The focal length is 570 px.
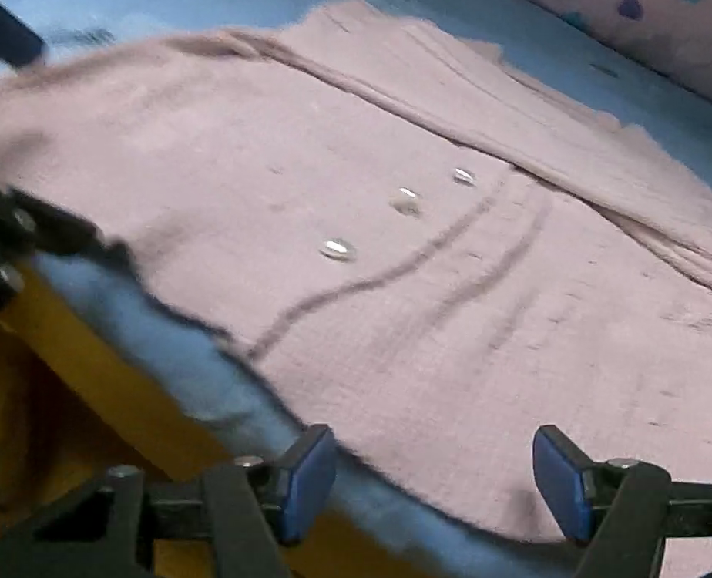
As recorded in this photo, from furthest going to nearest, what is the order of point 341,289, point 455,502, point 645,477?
point 341,289, point 455,502, point 645,477

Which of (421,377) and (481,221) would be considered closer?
(421,377)

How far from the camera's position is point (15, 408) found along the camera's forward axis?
0.404m

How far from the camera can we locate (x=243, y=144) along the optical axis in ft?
0.960

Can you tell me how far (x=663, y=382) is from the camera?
0.234 meters

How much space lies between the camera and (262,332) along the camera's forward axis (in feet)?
0.648

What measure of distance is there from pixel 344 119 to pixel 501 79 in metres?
0.155

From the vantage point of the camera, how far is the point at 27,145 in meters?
0.241

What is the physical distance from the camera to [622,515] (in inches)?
2.86

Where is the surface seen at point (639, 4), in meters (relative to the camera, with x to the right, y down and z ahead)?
(0.440, -0.469, 0.763)

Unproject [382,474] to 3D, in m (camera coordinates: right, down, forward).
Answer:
(0.007, 0.058, 0.173)

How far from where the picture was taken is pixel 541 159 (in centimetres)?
36.7

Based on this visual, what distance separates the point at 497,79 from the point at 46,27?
363 mm

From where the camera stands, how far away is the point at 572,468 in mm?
100

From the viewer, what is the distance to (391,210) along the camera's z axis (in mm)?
281

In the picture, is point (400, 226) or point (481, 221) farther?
point (481, 221)

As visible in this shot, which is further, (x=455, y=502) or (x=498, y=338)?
(x=498, y=338)

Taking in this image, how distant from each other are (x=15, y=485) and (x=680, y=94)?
101.2 cm

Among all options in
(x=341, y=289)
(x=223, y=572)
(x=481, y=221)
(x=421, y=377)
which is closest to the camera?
(x=223, y=572)

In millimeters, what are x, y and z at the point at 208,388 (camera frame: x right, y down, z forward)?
(-52, 34, 195)

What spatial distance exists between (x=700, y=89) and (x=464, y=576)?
93.6cm

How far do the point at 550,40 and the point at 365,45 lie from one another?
0.443 metres

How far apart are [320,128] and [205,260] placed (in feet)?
0.486
